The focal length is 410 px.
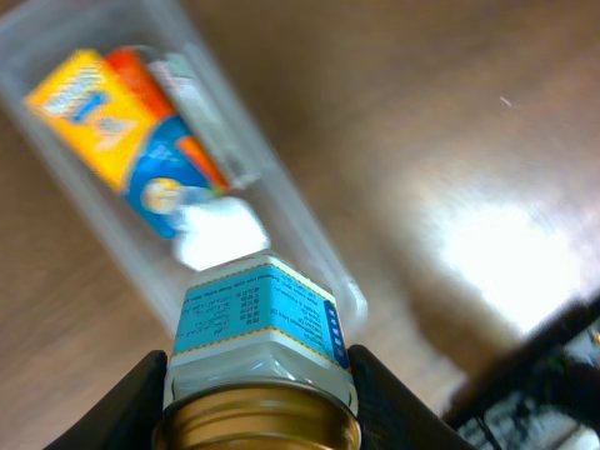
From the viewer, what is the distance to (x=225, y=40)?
38.2 cm

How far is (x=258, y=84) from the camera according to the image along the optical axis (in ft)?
1.286

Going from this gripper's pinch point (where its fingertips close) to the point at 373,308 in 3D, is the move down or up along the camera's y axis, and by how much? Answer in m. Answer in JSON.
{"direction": "down", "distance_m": 0.053}

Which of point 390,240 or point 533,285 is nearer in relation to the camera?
point 390,240

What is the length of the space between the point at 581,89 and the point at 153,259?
1.668 feet

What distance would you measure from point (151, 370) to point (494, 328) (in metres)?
0.475

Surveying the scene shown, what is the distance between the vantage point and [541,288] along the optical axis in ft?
1.606

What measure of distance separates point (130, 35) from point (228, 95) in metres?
0.141

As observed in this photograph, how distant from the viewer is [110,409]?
63mm

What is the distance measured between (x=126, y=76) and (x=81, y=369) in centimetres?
26.8

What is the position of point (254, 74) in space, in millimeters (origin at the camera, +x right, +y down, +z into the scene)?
(-45, -146, 391)

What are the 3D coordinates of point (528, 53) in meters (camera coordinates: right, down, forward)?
(0.250, -0.190, 0.470)

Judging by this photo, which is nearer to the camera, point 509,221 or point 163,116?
point 163,116

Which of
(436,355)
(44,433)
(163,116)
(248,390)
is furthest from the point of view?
(436,355)

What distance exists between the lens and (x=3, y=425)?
34.4cm

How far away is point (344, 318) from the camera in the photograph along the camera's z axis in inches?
12.99

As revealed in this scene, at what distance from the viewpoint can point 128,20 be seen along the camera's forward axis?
1.080 ft

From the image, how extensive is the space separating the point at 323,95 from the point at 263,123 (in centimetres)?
6.8

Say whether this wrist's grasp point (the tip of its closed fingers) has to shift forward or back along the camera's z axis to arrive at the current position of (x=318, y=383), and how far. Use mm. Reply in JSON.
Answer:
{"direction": "back", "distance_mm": 19}

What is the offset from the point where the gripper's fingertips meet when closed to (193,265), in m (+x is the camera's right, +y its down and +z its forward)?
(-0.071, -0.003, 0.205)

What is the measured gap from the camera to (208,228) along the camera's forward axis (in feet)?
0.927

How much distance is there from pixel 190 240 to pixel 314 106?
20.1 centimetres

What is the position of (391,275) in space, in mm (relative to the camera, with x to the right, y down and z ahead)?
(96, 53, 439)

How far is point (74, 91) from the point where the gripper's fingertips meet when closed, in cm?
26.9

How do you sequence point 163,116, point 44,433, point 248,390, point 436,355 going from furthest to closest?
point 436,355, point 44,433, point 163,116, point 248,390

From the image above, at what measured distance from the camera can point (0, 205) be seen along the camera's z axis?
0.336 meters

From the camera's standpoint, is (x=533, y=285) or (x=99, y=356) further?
(x=533, y=285)
